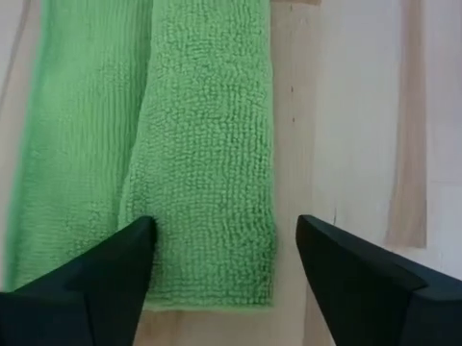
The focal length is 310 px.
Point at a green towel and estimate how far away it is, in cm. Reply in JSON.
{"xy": [149, 129], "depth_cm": 11.6}
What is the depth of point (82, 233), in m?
0.120
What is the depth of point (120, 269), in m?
0.074
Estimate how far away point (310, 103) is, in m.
0.130
